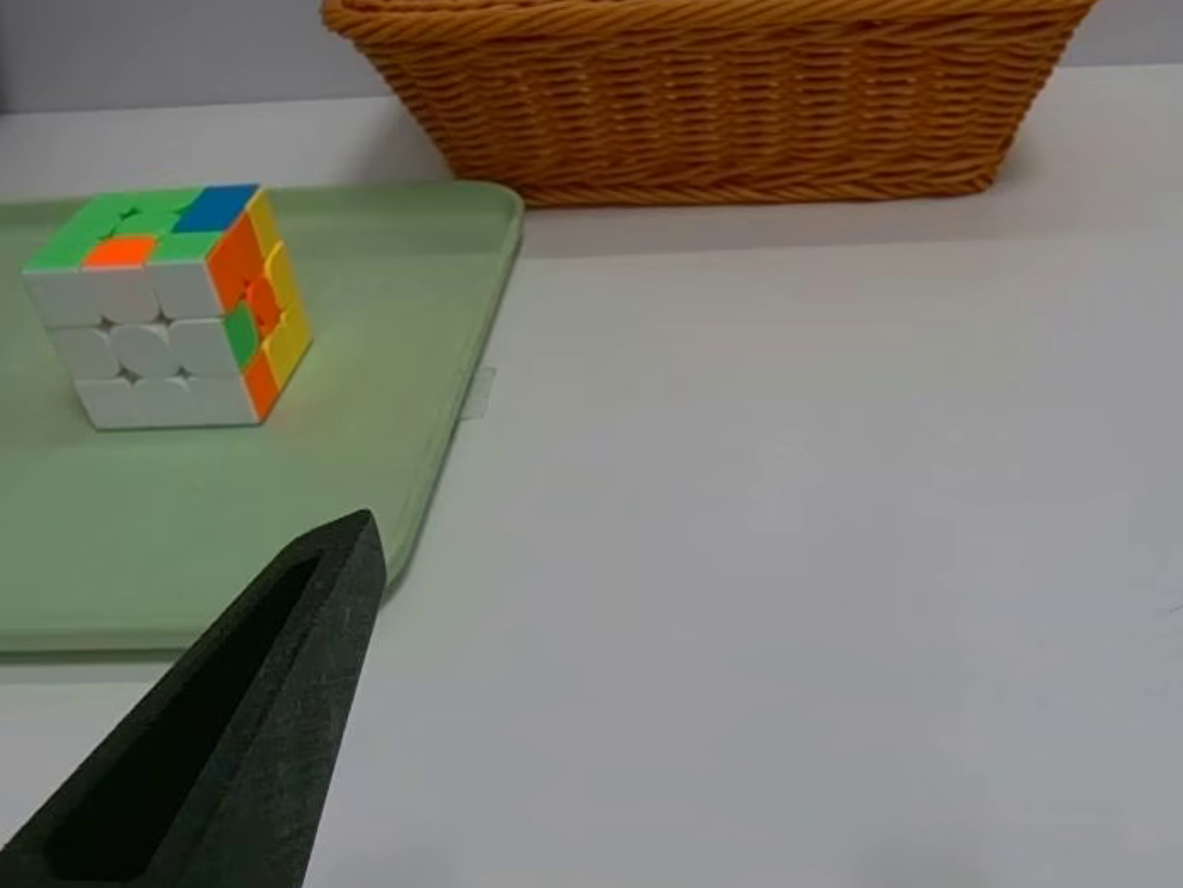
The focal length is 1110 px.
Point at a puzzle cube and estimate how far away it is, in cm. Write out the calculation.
Position in the image: (162, 274)
Edges: (40, 316), (301, 301)
Span in the image = √((301 − 40)² + (316 − 301)²) = 261 px
Actual span ≈ 7.7 cm
Depth = focal length × actual span ÷ span in the image = 1110 × 7.7 ÷ 261 = 32.7 cm
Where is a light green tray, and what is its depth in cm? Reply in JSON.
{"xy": [11, 532], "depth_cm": 30.8}
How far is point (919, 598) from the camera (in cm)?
27.2
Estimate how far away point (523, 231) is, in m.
0.443
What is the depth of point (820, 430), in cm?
32.8
